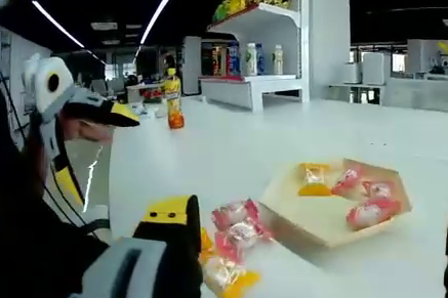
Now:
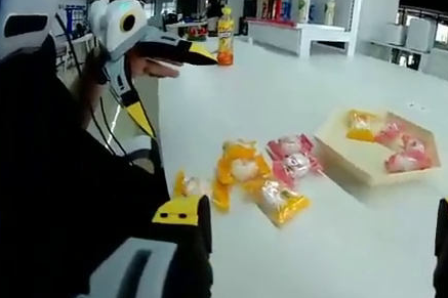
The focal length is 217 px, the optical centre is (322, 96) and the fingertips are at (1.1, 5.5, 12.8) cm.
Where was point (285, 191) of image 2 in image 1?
[230, 266]
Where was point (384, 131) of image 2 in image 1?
[341, 181]
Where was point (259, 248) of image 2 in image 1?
out of view
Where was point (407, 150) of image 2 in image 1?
[370, 197]
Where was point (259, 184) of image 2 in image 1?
[204, 259]
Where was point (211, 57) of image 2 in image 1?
[134, 118]
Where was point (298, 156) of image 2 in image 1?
[242, 225]
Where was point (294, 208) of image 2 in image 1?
[242, 284]
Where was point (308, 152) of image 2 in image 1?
[254, 218]
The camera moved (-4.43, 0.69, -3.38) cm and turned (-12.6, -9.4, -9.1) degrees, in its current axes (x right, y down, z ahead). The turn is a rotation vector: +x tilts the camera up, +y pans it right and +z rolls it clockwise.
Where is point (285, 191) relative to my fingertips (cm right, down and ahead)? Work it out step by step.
Same point in image 1: (230, 266)
Lens distortion: too large to triangulate
Estimated depth ≈ 22.6 cm
Right of the camera ≈ -4.2 cm
Down from the camera ≈ 10.7 cm
From the fingertips = (right, down, depth) − fingertips = (-4.2, 10.7, 22.6) − (1.1, 5.5, 12.8) = (-5.3, 5.2, 9.8) cm
Between the fingers? no
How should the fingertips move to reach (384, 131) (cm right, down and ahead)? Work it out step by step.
Same point in image 1: (341, 181)
Lens distortion: too large to triangulate
Estimated depth ≈ 37.7 cm
Right of the camera ≈ 11.4 cm
Down from the camera ≈ 6.3 cm
From the fingertips = (right, down, depth) − fingertips = (11.4, 6.3, 37.7) − (1.1, 5.5, 12.8) = (10.3, 0.8, 24.9) cm
Between the fingers? no
